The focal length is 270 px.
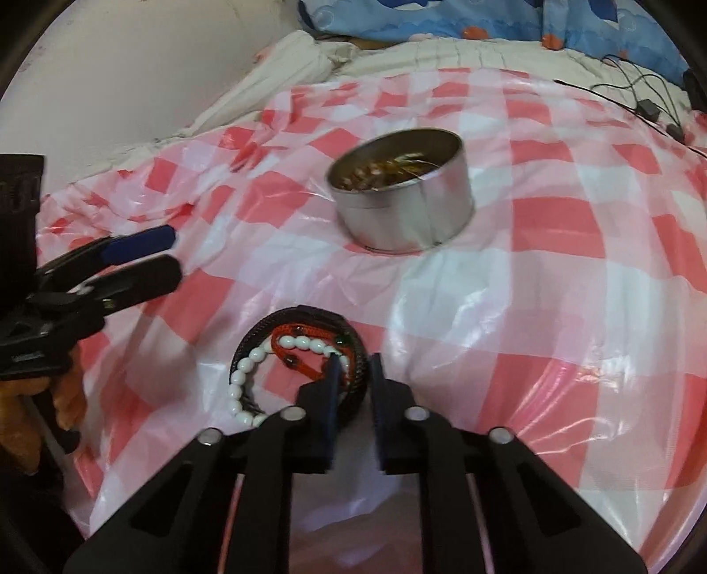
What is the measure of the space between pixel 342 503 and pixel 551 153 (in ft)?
0.901

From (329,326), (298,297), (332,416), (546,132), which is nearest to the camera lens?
(332,416)

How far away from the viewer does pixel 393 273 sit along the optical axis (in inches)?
5.90

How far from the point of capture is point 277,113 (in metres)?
0.385

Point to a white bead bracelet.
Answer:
(246, 370)

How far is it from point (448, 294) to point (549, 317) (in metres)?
0.052

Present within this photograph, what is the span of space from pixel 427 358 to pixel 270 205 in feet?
0.579

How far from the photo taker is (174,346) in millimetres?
162

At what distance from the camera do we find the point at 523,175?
0.160 m

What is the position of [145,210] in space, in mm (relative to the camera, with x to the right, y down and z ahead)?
(-348, -142, 337)

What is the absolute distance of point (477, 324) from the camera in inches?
4.58

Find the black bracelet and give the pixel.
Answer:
(356, 375)

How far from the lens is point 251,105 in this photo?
51.5cm

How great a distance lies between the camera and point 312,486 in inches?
3.73

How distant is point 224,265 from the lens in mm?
192

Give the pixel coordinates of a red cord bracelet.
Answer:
(301, 366)

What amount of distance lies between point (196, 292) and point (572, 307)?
9.54 inches

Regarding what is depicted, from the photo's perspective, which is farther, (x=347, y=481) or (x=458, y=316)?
(x=458, y=316)

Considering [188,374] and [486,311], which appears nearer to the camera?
[486,311]

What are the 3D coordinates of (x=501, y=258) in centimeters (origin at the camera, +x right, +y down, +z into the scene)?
(7.7, -2.0, 12.7)
